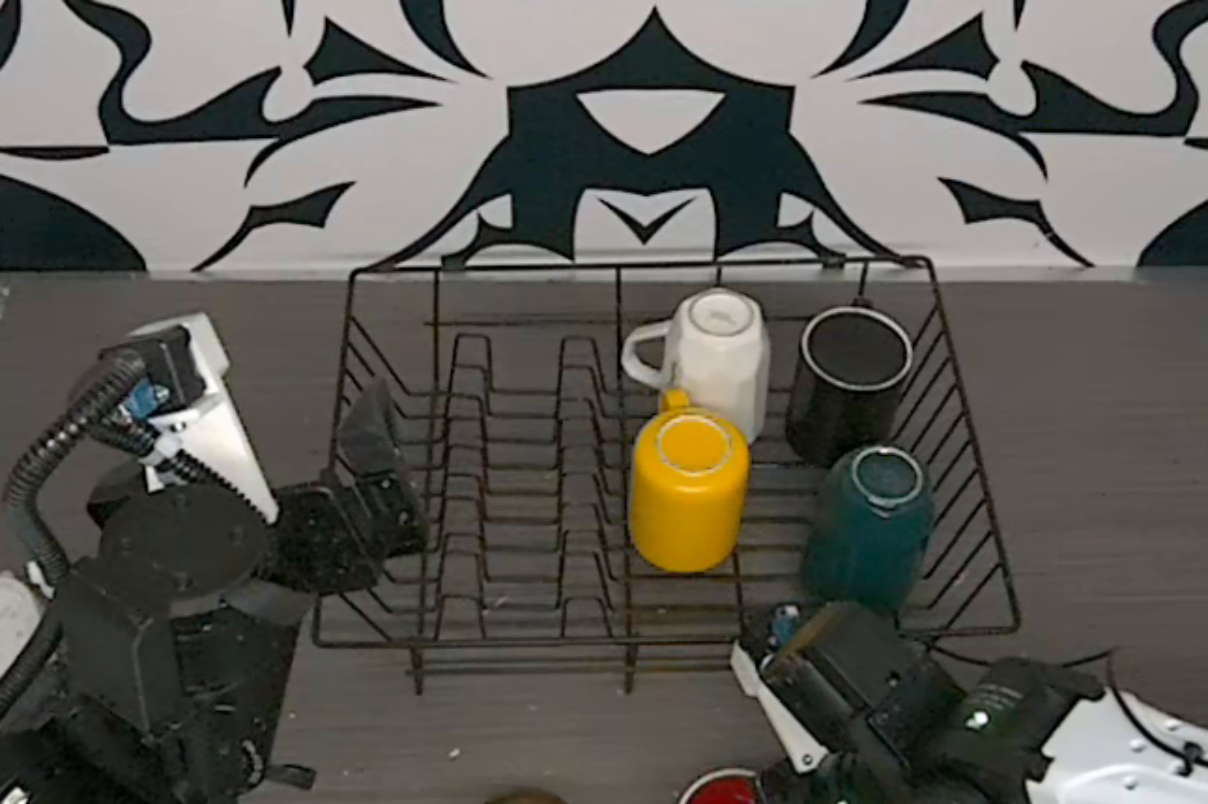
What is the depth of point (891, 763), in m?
0.661
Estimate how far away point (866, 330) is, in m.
1.043
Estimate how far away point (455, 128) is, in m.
1.166
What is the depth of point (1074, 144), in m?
1.176
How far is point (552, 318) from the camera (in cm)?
114.8
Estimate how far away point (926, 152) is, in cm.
117.9
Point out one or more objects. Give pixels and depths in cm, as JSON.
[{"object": "black mug", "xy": [855, 363], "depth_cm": 101.8}, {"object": "cream mug dark green outside", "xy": [876, 500], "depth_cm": 92.1}, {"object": "yellow mug", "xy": [690, 462], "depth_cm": 95.8}, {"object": "white faceted mug", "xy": [717, 341], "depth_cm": 101.2}, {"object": "black wire dish rack", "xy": [675, 451], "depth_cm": 96.0}]
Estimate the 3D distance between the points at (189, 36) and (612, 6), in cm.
32.7
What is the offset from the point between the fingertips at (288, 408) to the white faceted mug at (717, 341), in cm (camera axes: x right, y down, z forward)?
23.9, -5.1, 31.9
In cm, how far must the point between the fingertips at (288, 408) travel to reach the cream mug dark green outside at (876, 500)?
40.8
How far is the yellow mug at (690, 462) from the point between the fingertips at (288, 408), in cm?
34.3
